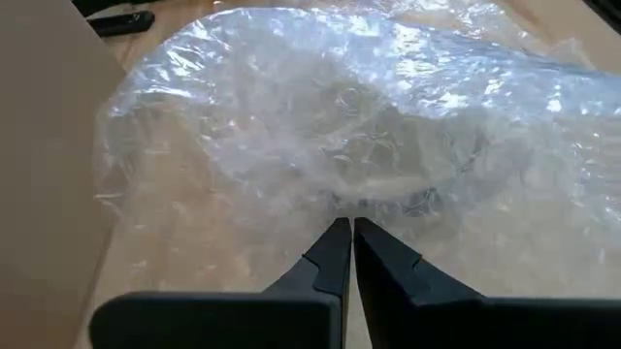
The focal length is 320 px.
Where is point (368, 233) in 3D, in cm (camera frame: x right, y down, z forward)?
(1.6, 1.6, 9.0)

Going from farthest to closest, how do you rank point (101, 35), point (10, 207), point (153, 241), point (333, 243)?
point (101, 35) > point (153, 241) > point (10, 207) > point (333, 243)

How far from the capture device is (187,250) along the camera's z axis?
0.21 m

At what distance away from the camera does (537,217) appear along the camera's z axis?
193 mm

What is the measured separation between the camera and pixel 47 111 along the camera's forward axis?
0.668 feet

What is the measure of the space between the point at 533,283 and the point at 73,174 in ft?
0.99

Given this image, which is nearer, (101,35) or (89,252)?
(89,252)

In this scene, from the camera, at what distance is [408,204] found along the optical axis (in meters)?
0.19

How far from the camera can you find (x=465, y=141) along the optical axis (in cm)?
20.4

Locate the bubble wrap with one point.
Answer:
[388,127]

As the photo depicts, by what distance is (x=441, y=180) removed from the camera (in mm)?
197

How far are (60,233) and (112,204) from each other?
0.04m

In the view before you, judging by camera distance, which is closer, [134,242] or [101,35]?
[134,242]

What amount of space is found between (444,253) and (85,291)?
0.783ft

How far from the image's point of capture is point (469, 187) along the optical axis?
0.20 meters

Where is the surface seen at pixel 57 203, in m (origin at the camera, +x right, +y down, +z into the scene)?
(-0.167, 0.016, 0.204)

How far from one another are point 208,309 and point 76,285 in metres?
0.23

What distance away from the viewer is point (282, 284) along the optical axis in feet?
0.21
